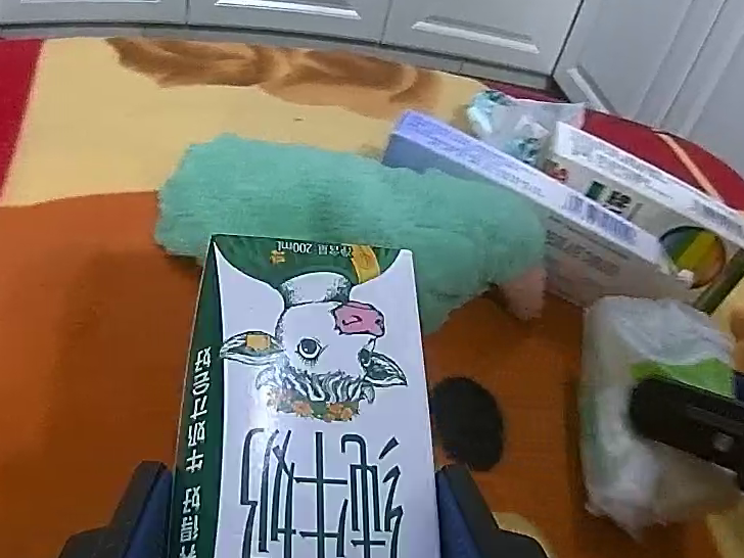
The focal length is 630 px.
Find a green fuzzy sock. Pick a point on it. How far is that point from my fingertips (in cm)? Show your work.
Where the fingertips would meet: at (299, 494), depth ≈ 13.1 cm
Green fuzzy sock: at (472, 235), depth ≈ 18.7 cm
Forward = object depth - fingertip depth = 18.7 - 13.1 = 5.6 cm
Right of the fingertips ≈ 5.3 cm
Down from the fingertips ≈ -6.4 cm
Total distance = sqrt(forward^2 + right^2 + down^2) = sqrt(5.6^2 + 5.3^2 + (-6.4)^2) = 10.0 cm
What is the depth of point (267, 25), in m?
1.315
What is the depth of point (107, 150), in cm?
25.6
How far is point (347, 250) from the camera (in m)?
0.139
